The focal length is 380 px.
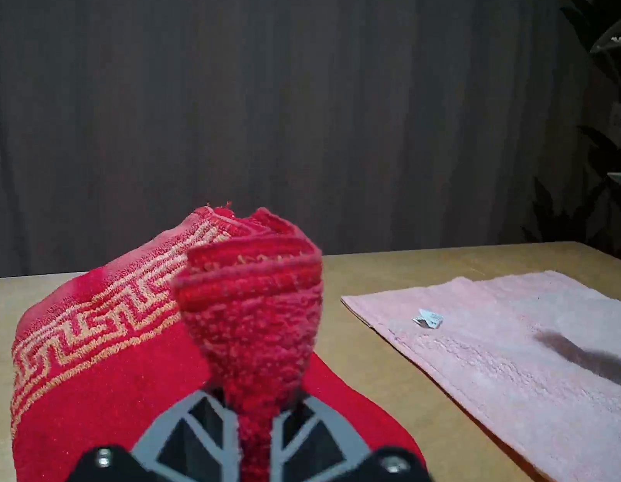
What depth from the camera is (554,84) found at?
1.211 meters

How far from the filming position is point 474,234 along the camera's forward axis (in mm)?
1281

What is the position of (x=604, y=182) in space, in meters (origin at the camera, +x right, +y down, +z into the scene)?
(0.859, -0.181, 1.059)

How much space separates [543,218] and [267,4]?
3.407 feet

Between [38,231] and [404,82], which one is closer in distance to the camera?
[38,231]

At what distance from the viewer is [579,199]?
1370 millimetres

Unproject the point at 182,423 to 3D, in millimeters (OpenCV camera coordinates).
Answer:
(-31, 45, 85)

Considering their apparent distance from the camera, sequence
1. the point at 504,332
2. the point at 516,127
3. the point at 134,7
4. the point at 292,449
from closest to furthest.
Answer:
1. the point at 292,449
2. the point at 504,332
3. the point at 134,7
4. the point at 516,127

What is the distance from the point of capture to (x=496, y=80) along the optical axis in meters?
1.133

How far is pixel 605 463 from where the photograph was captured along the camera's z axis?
7.62 inches

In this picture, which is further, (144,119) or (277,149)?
(277,149)

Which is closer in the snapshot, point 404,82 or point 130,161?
point 130,161

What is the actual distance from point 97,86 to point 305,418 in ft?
3.091

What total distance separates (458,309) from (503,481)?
203mm

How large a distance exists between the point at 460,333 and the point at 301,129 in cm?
76.8

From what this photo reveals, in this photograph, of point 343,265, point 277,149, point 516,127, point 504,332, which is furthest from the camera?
point 516,127

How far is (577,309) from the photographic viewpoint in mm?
401

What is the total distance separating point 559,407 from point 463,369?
0.231 feet

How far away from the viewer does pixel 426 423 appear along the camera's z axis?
231 millimetres

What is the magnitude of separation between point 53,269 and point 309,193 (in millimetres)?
707

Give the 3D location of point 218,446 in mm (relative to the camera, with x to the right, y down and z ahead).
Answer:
(-21, 48, 81)

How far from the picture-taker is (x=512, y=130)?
1.203 m

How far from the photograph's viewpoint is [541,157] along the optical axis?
1280 millimetres
